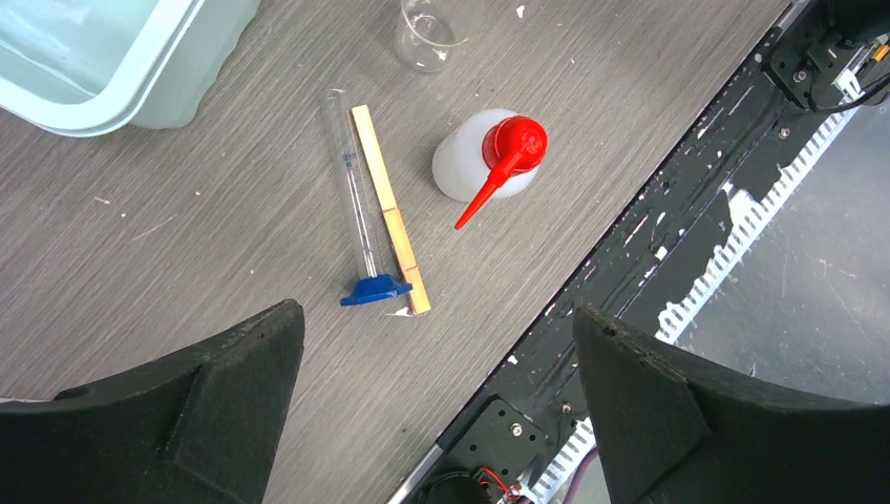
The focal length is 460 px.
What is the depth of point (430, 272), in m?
0.394
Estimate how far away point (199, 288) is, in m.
0.358
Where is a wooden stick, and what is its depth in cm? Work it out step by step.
Pixel: (397, 230)
Edges: (359, 106), (422, 311)
Size in pixels = √((422 − 359)² + (311 − 106)²) = 214 px
True size ≈ 17.4 cm
Depth = focal length × true size ÷ size in pixels = 460 × 17.4 ÷ 214 = 37.4 cm
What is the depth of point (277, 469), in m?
0.382
